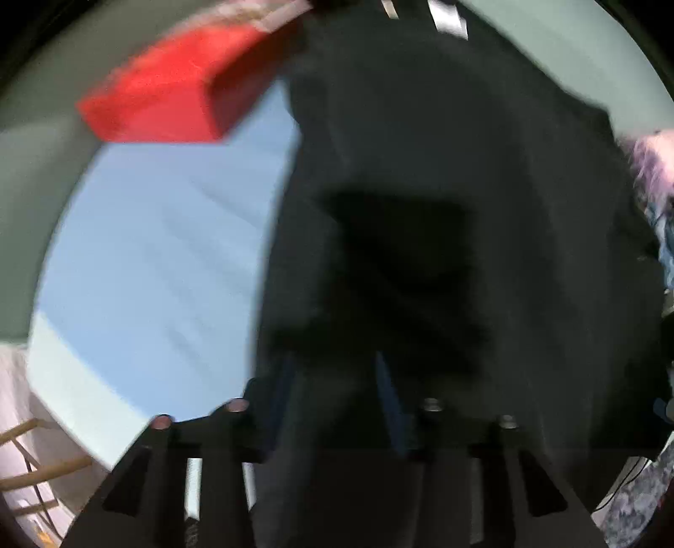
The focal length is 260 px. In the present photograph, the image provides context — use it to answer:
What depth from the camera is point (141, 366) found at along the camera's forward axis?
17.2 cm

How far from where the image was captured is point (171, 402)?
0.167 metres

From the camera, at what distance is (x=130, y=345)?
0.176 meters

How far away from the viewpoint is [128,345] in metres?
0.176

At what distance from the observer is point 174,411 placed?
0.542ft
